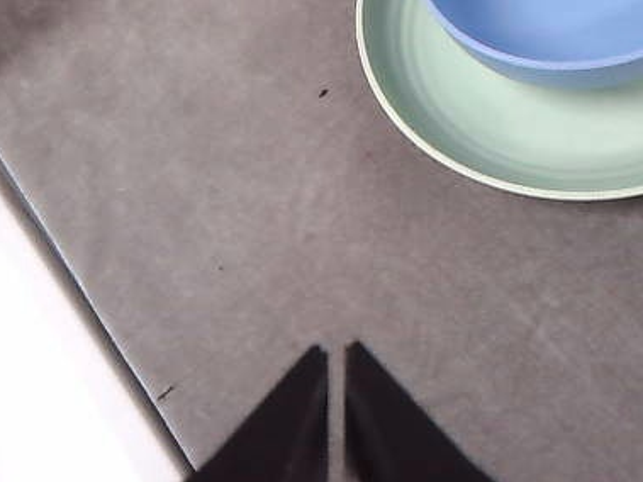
- the desk at 199,119 depth estimate: 15 inches
- spatial distance the desk at 199,119 to the plate at 540,129: 7 inches
- the surface at 633,358 → the surface at 591,95 length: 4 inches
- line length the surface at 452,75 to the surface at 321,219: 4 inches
